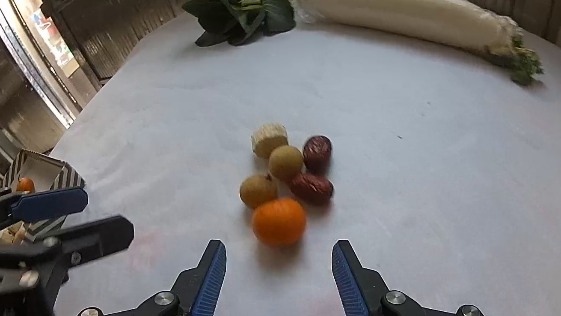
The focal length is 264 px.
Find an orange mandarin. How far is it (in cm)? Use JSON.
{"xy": [279, 220], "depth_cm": 14.4}
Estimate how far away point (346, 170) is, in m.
0.18
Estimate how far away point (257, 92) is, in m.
0.26
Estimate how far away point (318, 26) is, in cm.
31.9
